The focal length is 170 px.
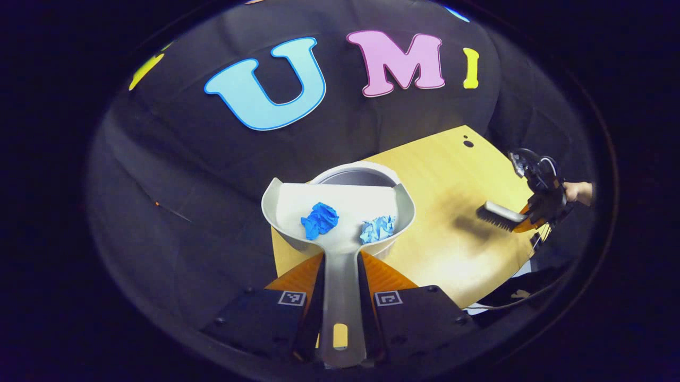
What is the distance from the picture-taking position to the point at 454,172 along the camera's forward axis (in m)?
0.504

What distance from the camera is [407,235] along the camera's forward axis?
0.415m

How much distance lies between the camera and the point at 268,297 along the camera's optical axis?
0.216ft

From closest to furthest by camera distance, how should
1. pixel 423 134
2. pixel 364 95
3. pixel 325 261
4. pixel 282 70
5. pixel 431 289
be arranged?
pixel 431 289 → pixel 325 261 → pixel 282 70 → pixel 364 95 → pixel 423 134

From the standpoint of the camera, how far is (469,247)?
1.087 ft

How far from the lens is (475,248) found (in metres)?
0.323

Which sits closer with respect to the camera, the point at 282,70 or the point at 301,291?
the point at 301,291

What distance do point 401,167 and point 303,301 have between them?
60.2 cm

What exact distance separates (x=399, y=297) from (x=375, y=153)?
655 millimetres

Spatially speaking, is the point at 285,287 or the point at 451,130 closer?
the point at 285,287

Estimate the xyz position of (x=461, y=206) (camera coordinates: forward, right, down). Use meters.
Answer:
(0.419, 0.369, 0.040)

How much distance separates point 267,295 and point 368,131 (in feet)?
2.005

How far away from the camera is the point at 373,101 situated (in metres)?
0.473

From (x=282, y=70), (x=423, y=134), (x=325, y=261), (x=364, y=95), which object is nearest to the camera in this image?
(x=325, y=261)

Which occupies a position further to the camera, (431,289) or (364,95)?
(364,95)

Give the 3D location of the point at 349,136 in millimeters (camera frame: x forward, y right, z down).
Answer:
(562, 35, -230)

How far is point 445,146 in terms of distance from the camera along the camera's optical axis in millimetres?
605

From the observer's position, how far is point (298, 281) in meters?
0.094

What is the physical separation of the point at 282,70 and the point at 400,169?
0.529 metres

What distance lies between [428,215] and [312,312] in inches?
17.94

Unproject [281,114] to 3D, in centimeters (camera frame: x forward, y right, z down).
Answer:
(41.6, -16.7, -26.1)

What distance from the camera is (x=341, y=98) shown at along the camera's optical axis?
17.23 inches

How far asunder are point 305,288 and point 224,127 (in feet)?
1.684
